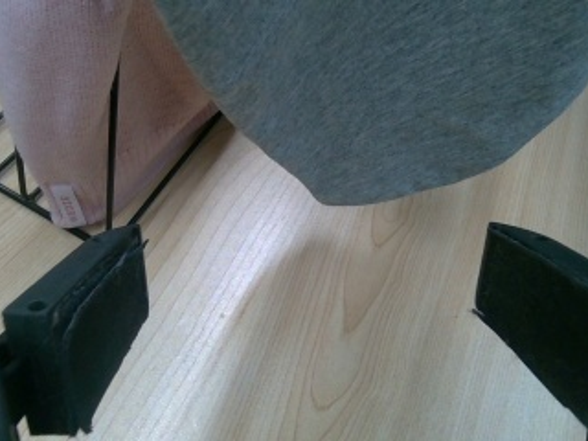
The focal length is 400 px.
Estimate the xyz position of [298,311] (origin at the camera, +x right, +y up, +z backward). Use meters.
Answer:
(0.002, -0.050, -0.221)

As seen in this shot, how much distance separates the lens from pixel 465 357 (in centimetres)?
22.0

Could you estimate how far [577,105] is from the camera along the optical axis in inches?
12.71

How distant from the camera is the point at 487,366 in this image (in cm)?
21.9

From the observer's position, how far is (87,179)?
0.193 metres

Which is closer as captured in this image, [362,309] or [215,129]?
[362,309]

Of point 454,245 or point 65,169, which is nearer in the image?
point 65,169

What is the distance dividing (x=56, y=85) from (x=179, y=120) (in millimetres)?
83

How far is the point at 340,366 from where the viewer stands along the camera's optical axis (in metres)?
0.210

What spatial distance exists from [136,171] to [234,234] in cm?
6.7

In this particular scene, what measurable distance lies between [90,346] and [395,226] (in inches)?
8.27

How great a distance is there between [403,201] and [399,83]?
12.9 cm

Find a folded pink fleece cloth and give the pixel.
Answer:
(76, 101)

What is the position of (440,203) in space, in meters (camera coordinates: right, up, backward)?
(0.094, 0.011, -0.265)

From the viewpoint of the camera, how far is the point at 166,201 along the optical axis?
0.243 meters

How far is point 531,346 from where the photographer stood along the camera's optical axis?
8.4 centimetres

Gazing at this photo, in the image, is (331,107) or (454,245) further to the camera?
(454,245)

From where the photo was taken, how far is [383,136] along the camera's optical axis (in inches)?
6.31
